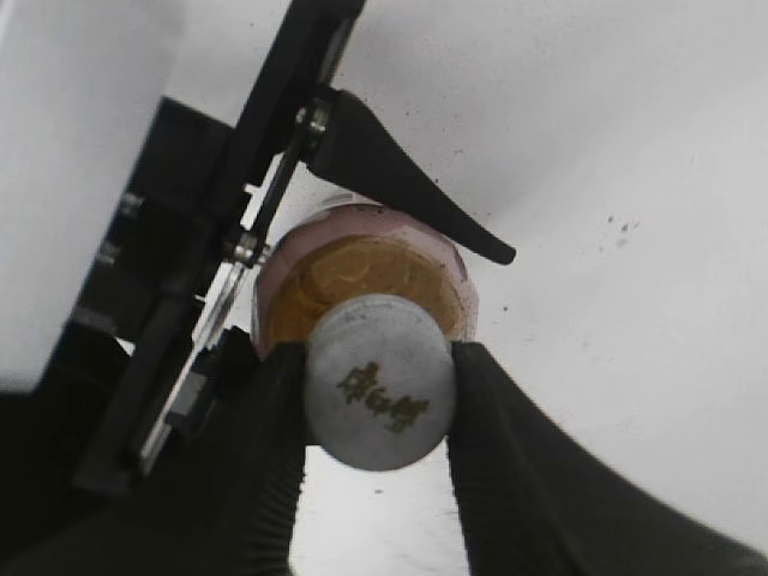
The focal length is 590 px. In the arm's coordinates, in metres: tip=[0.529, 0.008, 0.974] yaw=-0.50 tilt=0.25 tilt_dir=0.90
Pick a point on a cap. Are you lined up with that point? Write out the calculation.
Cap: at (381, 397)
Going straight down, the gripper lands at: (381, 389)
Gap right in the picture ≈ -0.001 m
Gap up in the picture ≈ 0.004 m
Picture right, in the arm's axes = (cos(yaw), sin(yaw)) = (cos(-0.50), sin(-0.50)) = (0.878, -0.479)
Picture up, in the arm's axes = (-sin(yaw), cos(yaw)) = (0.479, 0.878)
Move = gap right × picture right + gap up × picture up = -0.001 × (0.878, -0.479) + 0.004 × (0.479, 0.878) = (0.001, 0.004) m
Target = tip + move = (0.529, 0.008) + (0.001, 0.004) = (0.530, 0.012) m
Distance to move = √(0.001² + 0.004²) = 0.004 m
Lined up (within 0.02 m)? 0.004 < 0.02, so yes
